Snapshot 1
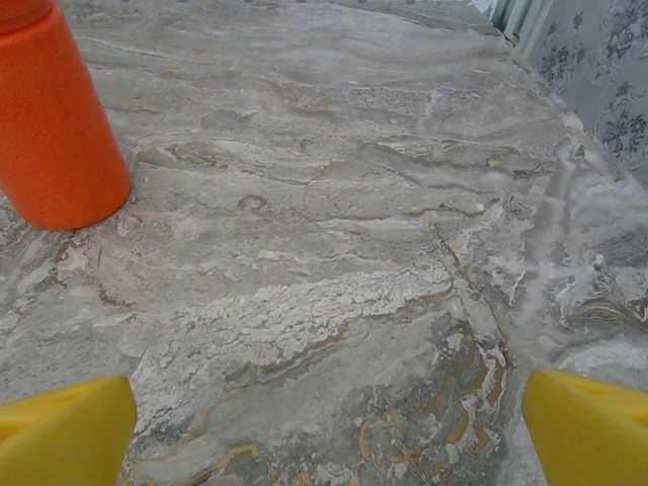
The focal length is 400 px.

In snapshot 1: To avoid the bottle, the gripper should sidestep right.
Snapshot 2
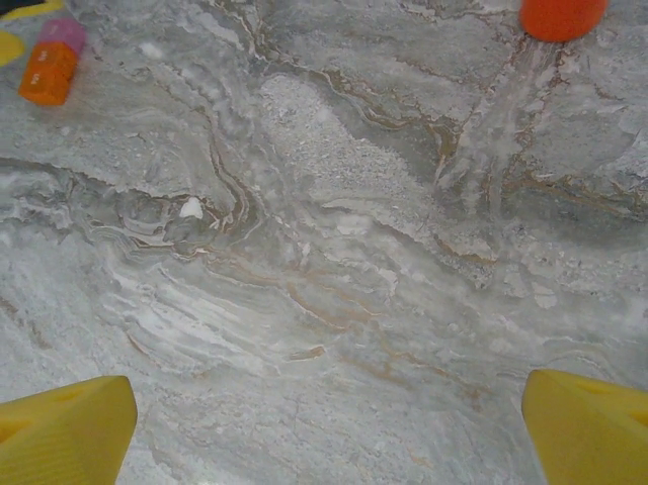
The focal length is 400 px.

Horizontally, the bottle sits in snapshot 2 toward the right.
